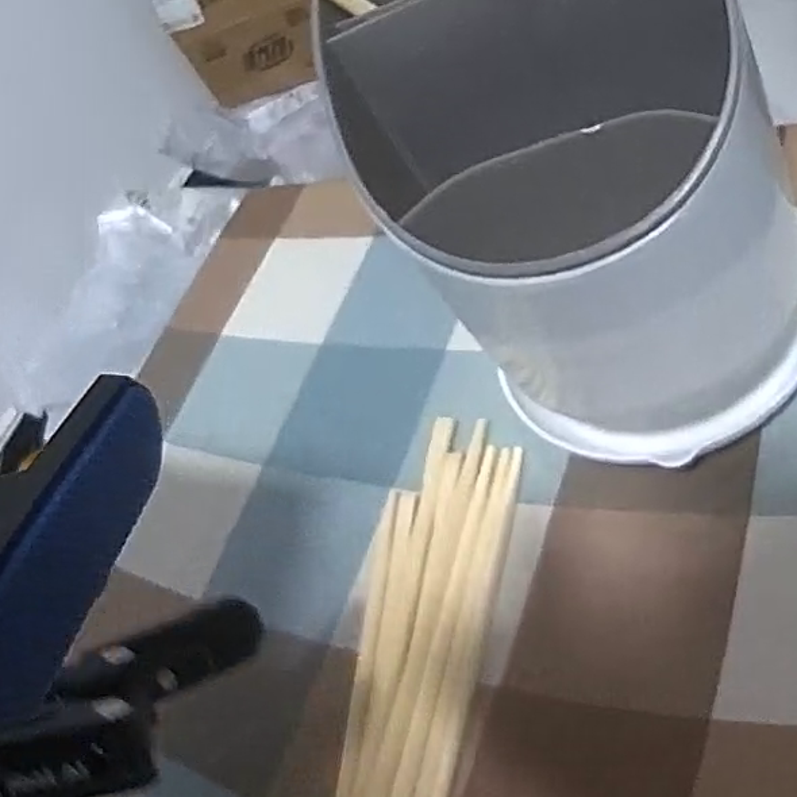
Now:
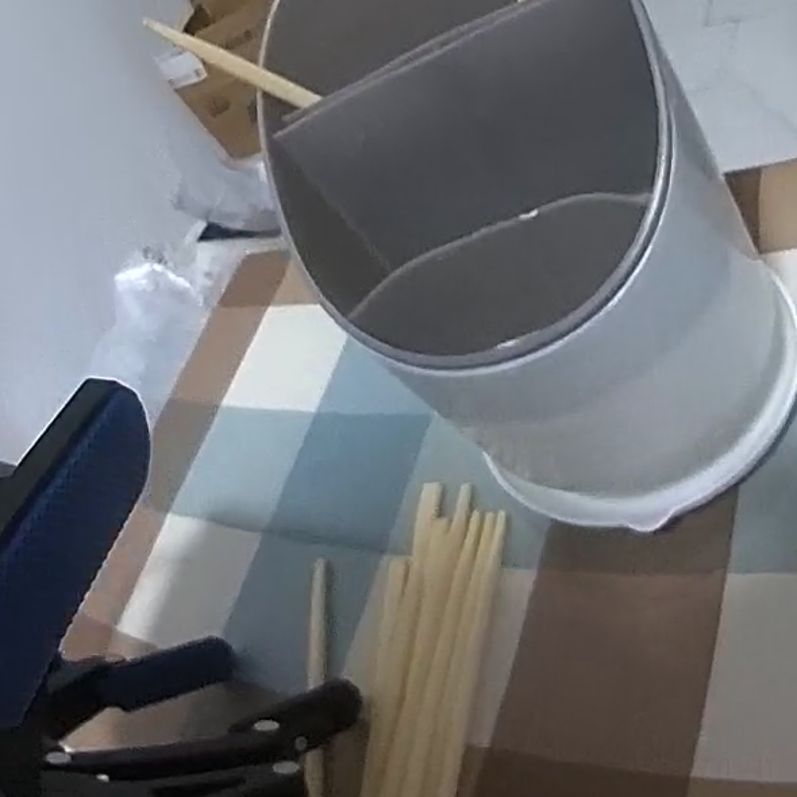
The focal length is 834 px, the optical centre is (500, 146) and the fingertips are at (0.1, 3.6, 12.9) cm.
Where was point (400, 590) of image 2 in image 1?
[409, 525]
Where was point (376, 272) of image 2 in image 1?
[417, 184]
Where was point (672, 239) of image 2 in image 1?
[732, 163]
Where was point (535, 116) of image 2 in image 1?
[596, 38]
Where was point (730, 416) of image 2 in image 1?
[760, 355]
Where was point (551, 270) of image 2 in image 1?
[610, 185]
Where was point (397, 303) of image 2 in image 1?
[449, 210]
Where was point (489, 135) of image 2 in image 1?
[548, 54]
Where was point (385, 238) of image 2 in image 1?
[427, 154]
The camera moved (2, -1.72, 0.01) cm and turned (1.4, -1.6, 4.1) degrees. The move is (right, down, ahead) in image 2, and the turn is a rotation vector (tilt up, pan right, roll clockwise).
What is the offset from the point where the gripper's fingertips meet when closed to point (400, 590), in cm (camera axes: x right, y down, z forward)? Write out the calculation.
Same point in image 1: (409, 525)
Lens distortion: too large to triangulate
Depth by eye: about 25.7 cm
Right of the camera: about -3.4 cm
Down from the camera: about 15.3 cm
Offset = (right, down, depth) - fingertips = (-3.4, 15.3, 25.7) - (0.1, 3.6, 12.9) = (-3.5, 11.7, 12.8) cm
Is that point where the fingertips would close? no
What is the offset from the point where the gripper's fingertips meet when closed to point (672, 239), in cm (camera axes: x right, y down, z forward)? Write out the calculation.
Same point in image 1: (732, 163)
Lens distortion: small
With the camera's turn undone = (732, 163) rotated by (-1.4, 1.6, -4.1) degrees = (759, 166)
Parallax in x = 759 - 672 = 87 px
Pixels from centre = 759 - 500 = 259 px
Depth = (focal length * move right - pixels from centre * move ahead) / parallax = (834 * 2 - 259 * 0.01) / 87 = (1668 - 2.59) / 87 = 1665.41 / 87 = 19.1 cm
Right of the camera = (x - centre x) * depth / focal length = (672 - 500) * 19.1 / 834 = 3.9 cm
Down from the camera = (y - centre y) * depth / focal length = (239 - 146) * 19.1 / 834 = 2.1 cm
Offset = (right, down, depth) - fingertips = (3.9, 2.1, 19.1) - (0.1, 3.6, 12.9) = (3.8, -1.5, 6.2) cm
Is that point where the fingertips would close? no
